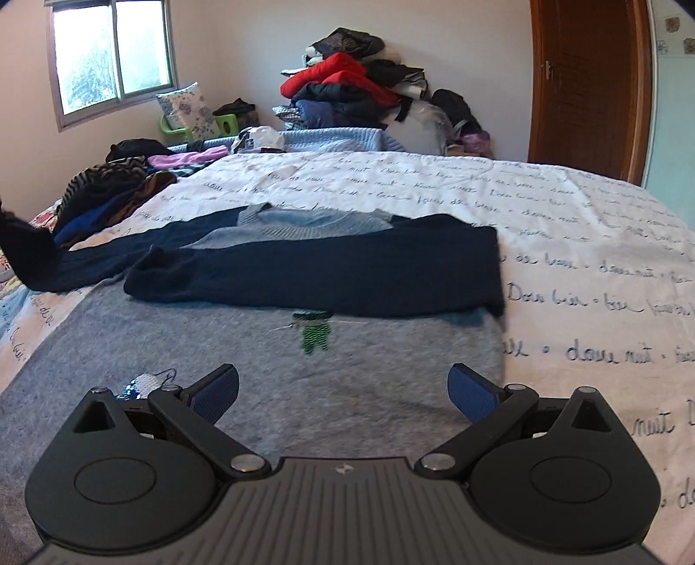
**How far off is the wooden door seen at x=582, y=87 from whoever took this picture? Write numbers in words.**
one hundred fifty centimetres

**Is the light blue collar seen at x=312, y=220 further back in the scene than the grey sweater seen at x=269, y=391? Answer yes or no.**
yes

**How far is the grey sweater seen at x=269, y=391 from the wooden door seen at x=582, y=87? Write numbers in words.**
two hundred sixty-five centimetres

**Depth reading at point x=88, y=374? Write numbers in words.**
twenty-one centimetres

